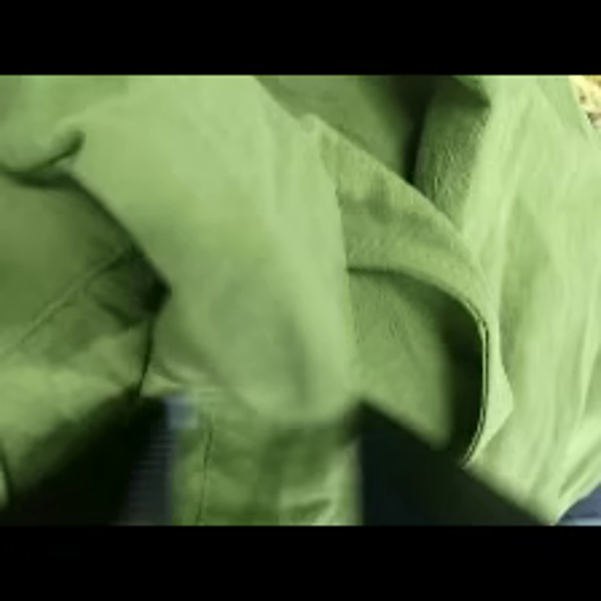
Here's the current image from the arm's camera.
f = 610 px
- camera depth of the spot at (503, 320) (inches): 8
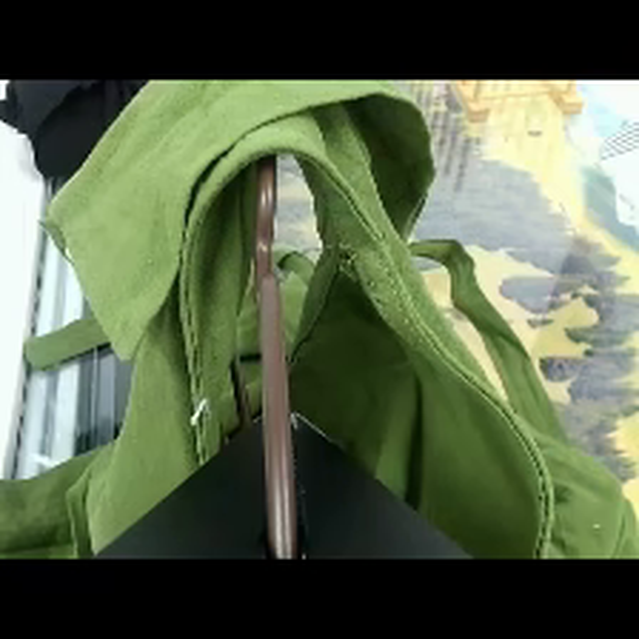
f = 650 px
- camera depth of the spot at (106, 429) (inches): 19
